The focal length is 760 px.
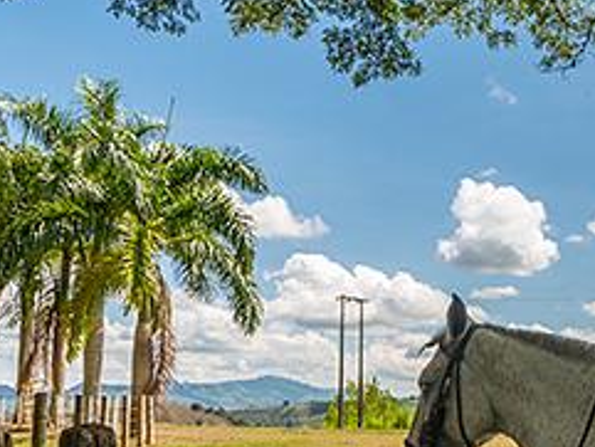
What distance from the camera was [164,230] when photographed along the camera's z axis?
21.1m

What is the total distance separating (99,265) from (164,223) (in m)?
1.95

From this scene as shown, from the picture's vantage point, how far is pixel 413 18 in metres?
9.17

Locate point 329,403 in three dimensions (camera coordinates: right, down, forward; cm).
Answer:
(135, 750, 3147)

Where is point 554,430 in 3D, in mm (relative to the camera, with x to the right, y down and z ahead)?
(1044, 845, 2915)

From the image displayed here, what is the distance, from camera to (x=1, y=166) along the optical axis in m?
18.2

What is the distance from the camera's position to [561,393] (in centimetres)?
293

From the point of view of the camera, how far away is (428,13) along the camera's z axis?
9.17 metres

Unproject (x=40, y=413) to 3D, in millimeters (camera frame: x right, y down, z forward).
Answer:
(-2730, 2136, 8971)

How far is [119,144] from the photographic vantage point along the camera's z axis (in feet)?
71.9

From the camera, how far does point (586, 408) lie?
2835mm

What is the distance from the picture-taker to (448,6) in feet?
30.0

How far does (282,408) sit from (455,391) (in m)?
50.0

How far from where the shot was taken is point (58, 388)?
71.6 ft
